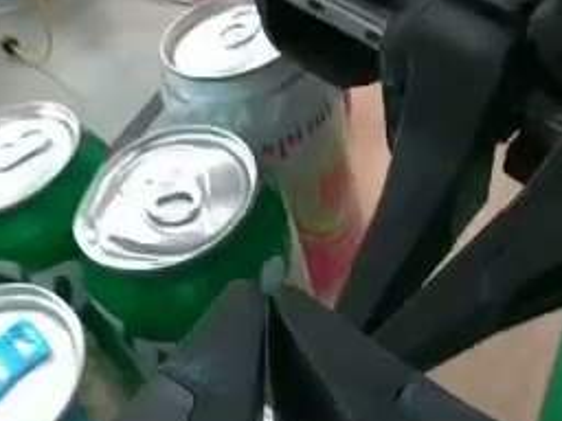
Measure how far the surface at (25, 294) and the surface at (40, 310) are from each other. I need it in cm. 0.7 cm
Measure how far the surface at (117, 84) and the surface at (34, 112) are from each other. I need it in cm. 204.6 cm
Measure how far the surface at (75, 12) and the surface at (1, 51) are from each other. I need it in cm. 31.6 cm
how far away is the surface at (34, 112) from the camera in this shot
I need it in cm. 23.9 cm
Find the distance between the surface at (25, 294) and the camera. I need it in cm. 16.7 cm
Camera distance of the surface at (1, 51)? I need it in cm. 250.9 cm
